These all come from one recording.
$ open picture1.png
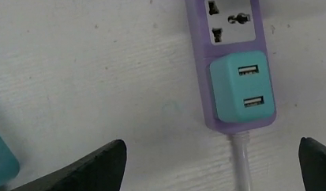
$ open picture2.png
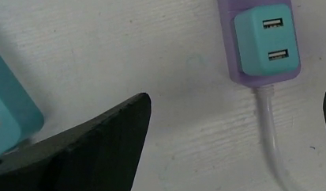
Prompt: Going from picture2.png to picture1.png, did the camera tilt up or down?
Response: Up

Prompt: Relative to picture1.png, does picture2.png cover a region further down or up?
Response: Down

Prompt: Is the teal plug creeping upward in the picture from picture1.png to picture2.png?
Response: Yes

